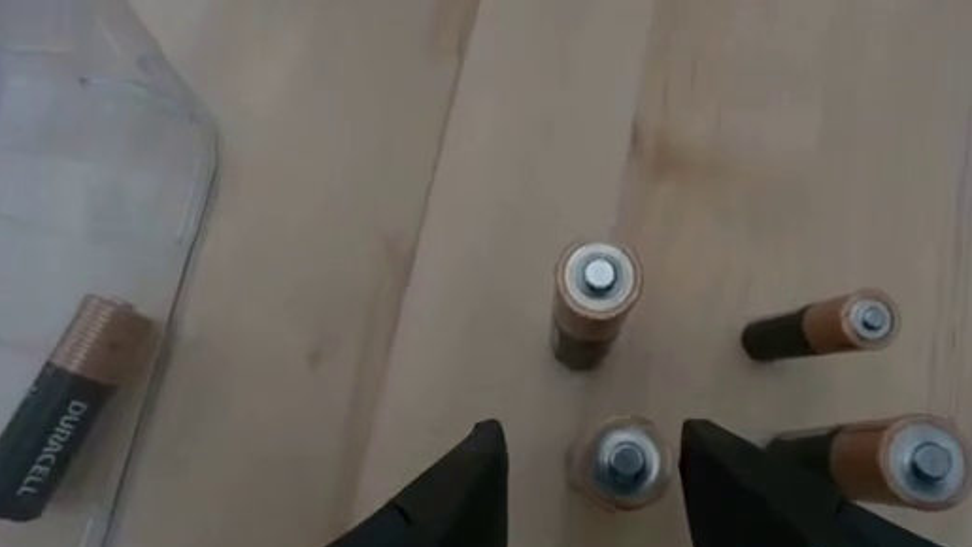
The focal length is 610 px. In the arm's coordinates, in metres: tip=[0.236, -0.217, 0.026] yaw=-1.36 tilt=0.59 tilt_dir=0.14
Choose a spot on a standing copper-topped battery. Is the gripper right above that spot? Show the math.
Standing copper-topped battery: at (620, 463)
Going straight down, the gripper lands at: (585, 451)
Offset right in the picture: about 0.002 m
Offset up in the picture: about -0.004 m
Picture right, in the arm's axes = (cos(yaw), sin(yaw)) = (cos(-1.36), sin(-1.36)) = (0.209, -0.978)
Picture up, in the arm's axes = (-sin(yaw), cos(yaw)) = (0.978, 0.209)
Move = offset right * picture right + offset up * picture up = 0.002 * (0.209, -0.978) + (-0.004) * (0.978, 0.209) = (-0.003, -0.003) m
Target = tip + move = (0.236, -0.217) + (-0.003, -0.003) = (0.233, -0.220) m
Length of the move = sqrt((-0.003)^2 + (-0.003)^2) = 0.004 m
Lined up (within 0.02 m)? 0.004 < 0.02, so yes
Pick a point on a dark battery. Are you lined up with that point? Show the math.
Dark battery: at (59, 408)
Going straight down, the gripper lands at: (585, 451)
Offset right in the picture: about -0.109 m
Offset up in the picture: about 0.010 m
Picture right, in the arm's axes = (cos(yaw), sin(yaw)) = (cos(-1.36), sin(-1.36)) = (0.209, -0.978)
Picture up, in the arm's axes = (-sin(yaw), cos(yaw)) = (0.978, 0.209)
Move = offset right * picture right + offset up * picture up = -0.109 * (0.209, -0.978) + 0.010 * (0.978, 0.209) = (-0.013, 0.109) m
Target = tip + move = (0.236, -0.217) + (-0.013, 0.109) = (0.223, -0.108) m
Length of the move = sqrt((-0.013)^2 + 0.109^2) = 0.110 m
Lined up (within 0.02 m)? 0.110 >= 0.02, so no
